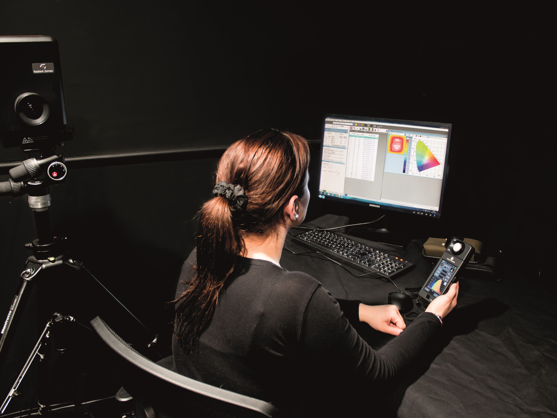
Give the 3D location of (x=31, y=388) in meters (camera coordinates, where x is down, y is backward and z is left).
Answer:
(0.79, -1.75, 1.09)

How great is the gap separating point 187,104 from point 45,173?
71cm

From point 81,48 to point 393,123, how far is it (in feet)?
4.14

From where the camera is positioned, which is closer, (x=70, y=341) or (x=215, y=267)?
(x=215, y=267)

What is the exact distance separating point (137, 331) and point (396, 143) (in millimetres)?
1340

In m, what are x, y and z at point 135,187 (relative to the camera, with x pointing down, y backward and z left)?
(-0.10, -1.76, 0.64)

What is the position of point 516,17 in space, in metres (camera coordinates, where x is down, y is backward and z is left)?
(-0.73, -1.46, -0.90)

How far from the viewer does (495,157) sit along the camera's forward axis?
1.56 metres

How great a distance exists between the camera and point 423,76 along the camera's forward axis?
1834mm

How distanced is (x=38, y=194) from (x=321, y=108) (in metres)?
1.36

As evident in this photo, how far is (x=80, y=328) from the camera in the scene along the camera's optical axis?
152 cm

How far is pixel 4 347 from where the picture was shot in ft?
4.03

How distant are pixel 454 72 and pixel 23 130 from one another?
1664 mm

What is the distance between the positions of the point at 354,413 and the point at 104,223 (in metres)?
1.31

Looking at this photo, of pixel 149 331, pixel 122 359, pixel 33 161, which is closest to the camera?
pixel 122 359

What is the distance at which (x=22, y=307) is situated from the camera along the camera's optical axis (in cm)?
126

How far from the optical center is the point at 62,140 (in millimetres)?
1308

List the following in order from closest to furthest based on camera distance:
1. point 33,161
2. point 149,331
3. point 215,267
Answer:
point 215,267 < point 33,161 < point 149,331

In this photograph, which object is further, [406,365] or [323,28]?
[323,28]

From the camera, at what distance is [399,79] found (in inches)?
77.2

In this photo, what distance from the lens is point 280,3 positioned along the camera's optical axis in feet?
6.04

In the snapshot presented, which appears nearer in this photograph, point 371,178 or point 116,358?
point 116,358

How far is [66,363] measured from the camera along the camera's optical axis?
1.81 m
